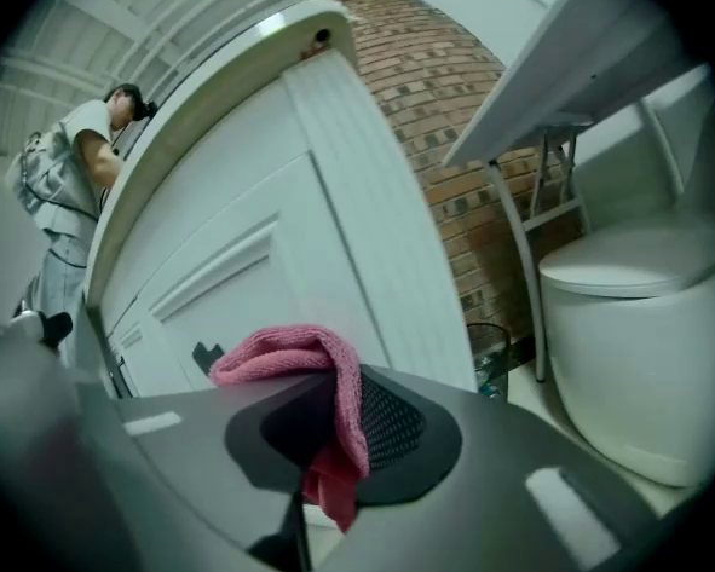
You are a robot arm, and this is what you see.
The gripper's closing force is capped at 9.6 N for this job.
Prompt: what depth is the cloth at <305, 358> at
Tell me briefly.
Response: Close to 93 mm.

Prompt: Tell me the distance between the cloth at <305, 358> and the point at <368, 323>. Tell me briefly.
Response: Estimated: 42 mm.

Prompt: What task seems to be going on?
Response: The gripper is holding a pink cloth, apparently for wiping or cleaning.

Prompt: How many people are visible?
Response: One person

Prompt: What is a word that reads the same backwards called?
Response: A palindrome

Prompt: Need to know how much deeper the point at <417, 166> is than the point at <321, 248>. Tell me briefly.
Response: 401 mm more distance.

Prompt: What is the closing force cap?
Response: The closing force is capped at 9.6 N.

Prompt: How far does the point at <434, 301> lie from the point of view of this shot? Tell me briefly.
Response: Its depth is about 102 mm.

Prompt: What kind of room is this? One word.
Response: Bathroom

